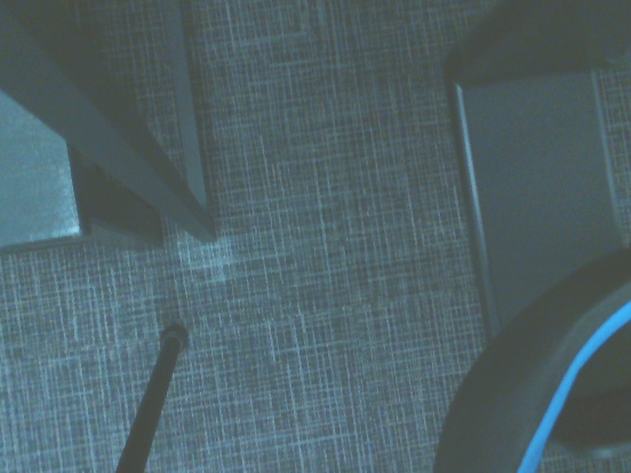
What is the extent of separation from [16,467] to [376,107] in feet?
2.054

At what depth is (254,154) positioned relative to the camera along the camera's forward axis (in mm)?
881

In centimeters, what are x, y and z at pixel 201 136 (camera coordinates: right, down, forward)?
(-14.4, -12.7, 87.8)

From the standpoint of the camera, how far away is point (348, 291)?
2.866 feet

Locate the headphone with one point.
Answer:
(525, 450)

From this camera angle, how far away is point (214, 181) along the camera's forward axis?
87.4cm

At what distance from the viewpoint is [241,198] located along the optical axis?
87.5cm

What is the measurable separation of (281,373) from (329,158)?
0.914ft

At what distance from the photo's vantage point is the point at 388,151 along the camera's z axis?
0.895 meters

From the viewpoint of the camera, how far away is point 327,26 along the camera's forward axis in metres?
0.901

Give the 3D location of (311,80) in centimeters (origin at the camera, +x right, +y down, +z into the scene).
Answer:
(-0.5, -20.1, 89.4)

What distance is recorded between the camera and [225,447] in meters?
0.845

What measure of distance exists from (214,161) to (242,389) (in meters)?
0.288

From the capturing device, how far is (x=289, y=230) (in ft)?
2.871

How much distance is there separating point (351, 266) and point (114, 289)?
295 millimetres
